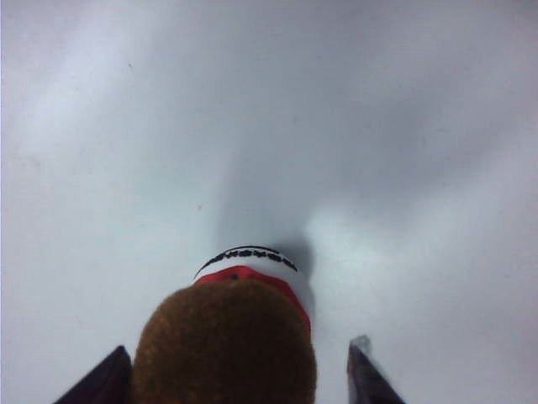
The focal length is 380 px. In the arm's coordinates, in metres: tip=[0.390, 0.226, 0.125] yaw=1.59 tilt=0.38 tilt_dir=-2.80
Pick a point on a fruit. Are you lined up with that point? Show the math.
Fruit: at (225, 345)
Going straight down, the gripper lands at: (238, 349)
Offset right in the picture ≈ 0.000 m
Offset up in the picture ≈ 0.008 m
Picture right, in the arm's axes = (cos(yaw), sin(yaw)) = (cos(1.59), sin(1.59)) = (-0.019, 1.000)
Picture up, in the arm's axes = (-sin(yaw), cos(yaw)) = (-1.000, -0.019)
Move = offset right × picture right + offset up × picture up = 0.000 × (-0.019, 1.000) + 0.008 × (-1.000, -0.019) = (-0.008, 0.000) m
Goal = tip + move = (0.390, 0.226) + (-0.008, 0.000) = (0.382, 0.226) m
Distance to move = √((-0.008)² + 0.000²) = 0.008 m
Lined up (within 0.02 m)? 0.008 < 0.02, so yes
